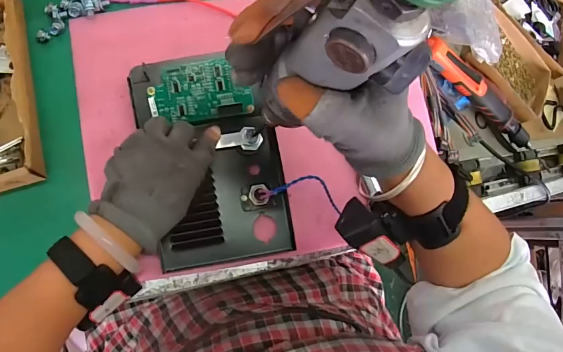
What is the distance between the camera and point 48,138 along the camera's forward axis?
351mm

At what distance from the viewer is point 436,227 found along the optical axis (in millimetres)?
278

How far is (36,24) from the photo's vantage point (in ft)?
1.19

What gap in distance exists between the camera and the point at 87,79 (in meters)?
0.37

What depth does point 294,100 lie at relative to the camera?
0.19 metres

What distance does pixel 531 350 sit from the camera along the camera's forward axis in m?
0.21

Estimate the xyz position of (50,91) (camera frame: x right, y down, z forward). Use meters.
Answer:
(-0.224, -0.093, 0.358)

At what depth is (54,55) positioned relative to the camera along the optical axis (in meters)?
0.36

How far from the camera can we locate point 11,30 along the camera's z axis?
1.006ft

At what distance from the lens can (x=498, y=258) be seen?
0.971 feet

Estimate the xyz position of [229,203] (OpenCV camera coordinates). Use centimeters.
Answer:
(-4.9, 2.5, 38.1)

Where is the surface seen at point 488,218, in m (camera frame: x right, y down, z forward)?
(0.164, 0.026, 0.291)
